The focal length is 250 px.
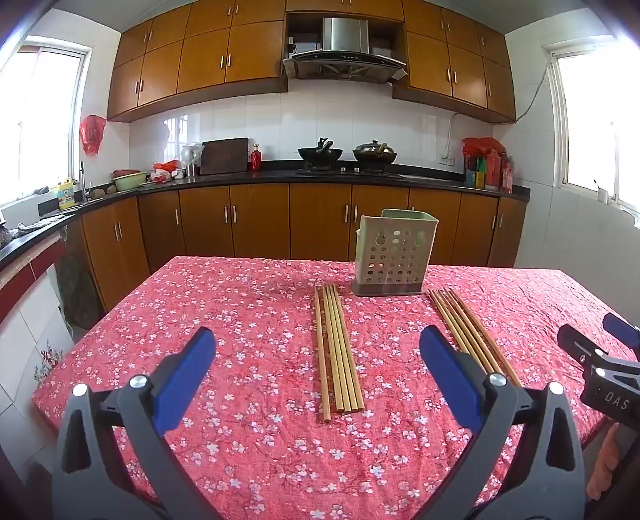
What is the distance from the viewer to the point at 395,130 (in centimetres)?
182.7

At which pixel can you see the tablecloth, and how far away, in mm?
[248,312], 372 mm

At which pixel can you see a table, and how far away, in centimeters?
(248, 440), 17.5 centimeters

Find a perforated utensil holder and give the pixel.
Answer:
(394,256)

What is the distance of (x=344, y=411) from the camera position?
213 millimetres

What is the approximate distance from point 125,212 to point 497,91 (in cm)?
310.3

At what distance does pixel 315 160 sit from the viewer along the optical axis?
159.2 cm

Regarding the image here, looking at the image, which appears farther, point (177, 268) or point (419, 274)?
point (177, 268)

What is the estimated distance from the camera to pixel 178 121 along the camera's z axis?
5.619 ft

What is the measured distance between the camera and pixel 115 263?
47.41 inches

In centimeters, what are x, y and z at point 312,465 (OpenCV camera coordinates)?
(-0.6, 17.4, 15.7)

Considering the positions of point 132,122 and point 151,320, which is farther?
point 132,122

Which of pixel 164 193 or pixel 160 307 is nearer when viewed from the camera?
pixel 160 307

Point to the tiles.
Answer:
[320, 120]

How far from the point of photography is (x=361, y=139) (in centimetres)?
185.8

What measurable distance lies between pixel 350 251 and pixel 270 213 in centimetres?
57.4

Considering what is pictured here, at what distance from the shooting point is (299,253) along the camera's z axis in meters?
1.618

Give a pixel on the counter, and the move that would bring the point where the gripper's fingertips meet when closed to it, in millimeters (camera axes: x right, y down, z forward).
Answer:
(224, 178), offset (-634, -590, 1369)

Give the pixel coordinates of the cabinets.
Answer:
(200, 52)

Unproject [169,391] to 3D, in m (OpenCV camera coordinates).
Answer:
(-0.051, 0.044, 0.064)

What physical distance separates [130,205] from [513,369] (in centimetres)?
202.4

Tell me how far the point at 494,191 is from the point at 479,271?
148.5 centimetres

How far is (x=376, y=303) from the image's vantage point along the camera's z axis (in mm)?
408
